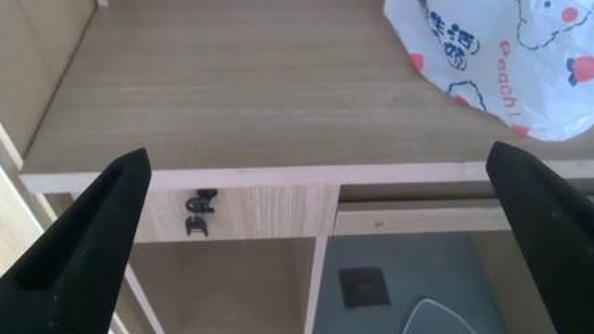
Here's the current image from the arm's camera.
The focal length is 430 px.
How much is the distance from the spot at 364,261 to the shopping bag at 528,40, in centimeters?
approximately 82.2 cm
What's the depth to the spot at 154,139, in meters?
approximately 0.440 m
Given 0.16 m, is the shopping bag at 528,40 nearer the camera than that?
no
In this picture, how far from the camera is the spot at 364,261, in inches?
approximately 44.4 in
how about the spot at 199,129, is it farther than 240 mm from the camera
yes
